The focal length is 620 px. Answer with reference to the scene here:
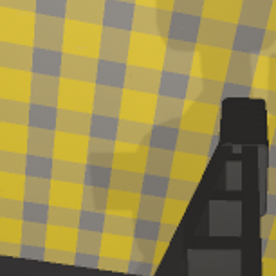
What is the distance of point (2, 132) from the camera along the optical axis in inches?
13.43

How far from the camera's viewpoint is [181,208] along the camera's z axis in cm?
35.4

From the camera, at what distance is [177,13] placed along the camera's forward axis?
294 millimetres

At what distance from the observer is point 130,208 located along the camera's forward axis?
358mm
